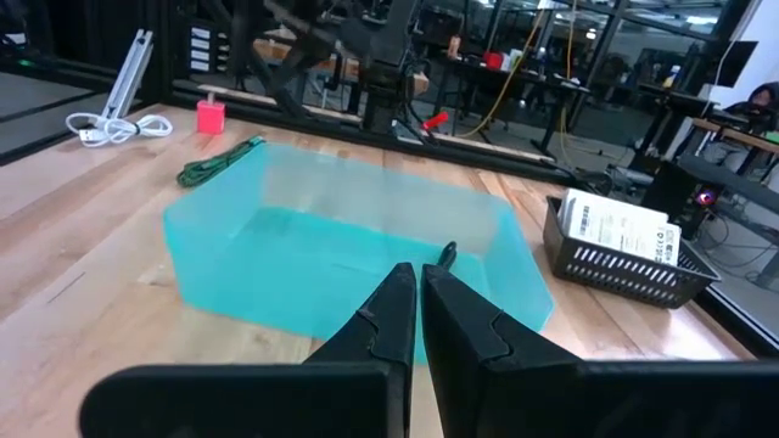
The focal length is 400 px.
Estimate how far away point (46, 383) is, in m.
0.203
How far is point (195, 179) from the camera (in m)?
0.423
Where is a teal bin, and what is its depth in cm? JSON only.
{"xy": [353, 237], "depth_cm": 40.1}
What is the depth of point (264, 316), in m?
0.269
